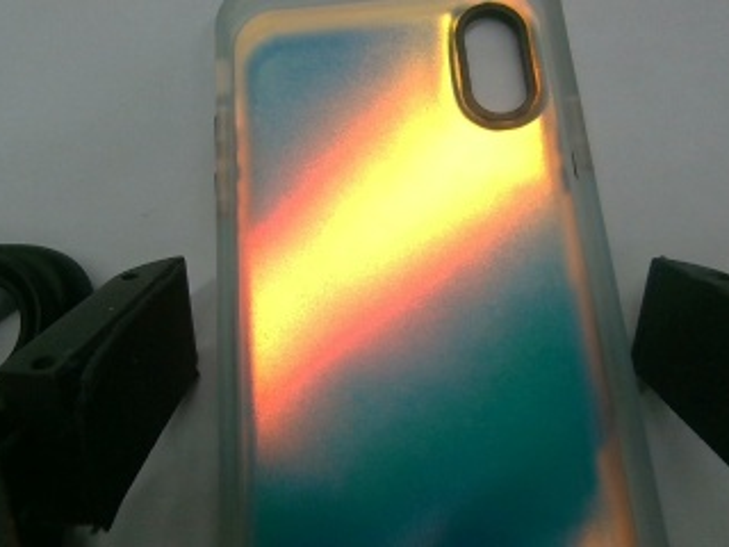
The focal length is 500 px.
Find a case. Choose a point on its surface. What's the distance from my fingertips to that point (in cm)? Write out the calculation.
Where the fingertips would meet: at (404, 306), depth ≈ 11.4 cm
Case: at (415, 297), depth ≈ 10.1 cm
Forward = object depth - fingertip depth = 10.1 - 11.4 = -1.3 cm
Right of the fingertips ≈ 0.1 cm
Down from the fingertips ≈ -0.3 cm
Total distance = sqrt(forward^2 + right^2 + down^2) = sqrt((-1.3)^2 + 0.1^2 + (-0.3)^2) = 1.3 cm
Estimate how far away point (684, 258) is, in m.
0.102
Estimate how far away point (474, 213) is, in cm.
10.5
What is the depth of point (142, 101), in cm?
11.3
